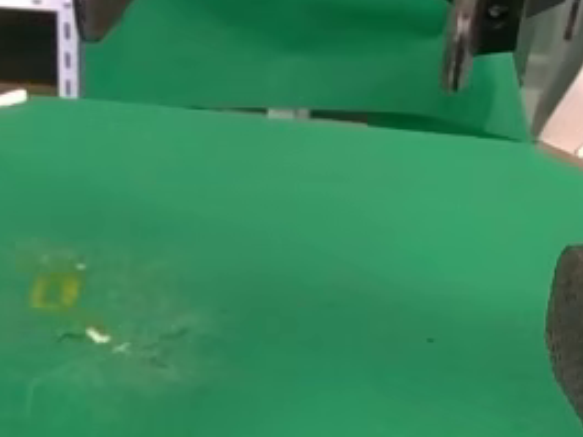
Input: What is the depth value of the spot at (80, 225)?
A: 61.8 inches B: 28.5 inches C: 134.2 inches
Output: B
Input: What is the depth value of the spot at (366, 194)?
A: 31.8 inches B: 20.2 inches
Output: A
Input: What is the depth value of the spot at (355, 240)?
A: 54.2 inches B: 29.6 inches C: 99.1 inches
Output: B
Input: What is the depth value of the spot at (245, 416)?
A: 22.8 inches B: 15.9 inches
Output: A
Input: What is the depth value of the spot at (284, 126)?
A: 74.9 inches B: 35.4 inches
Output: B
Input: What is the depth value of the spot at (313, 73)?
A: 36.5 inches B: 23.4 inches C: 56.9 inches
Output: C
Input: What depth does the camera see the spot at (372, 418) at?
A: 23.4 inches B: 67.7 inches C: 39.8 inches
Output: A
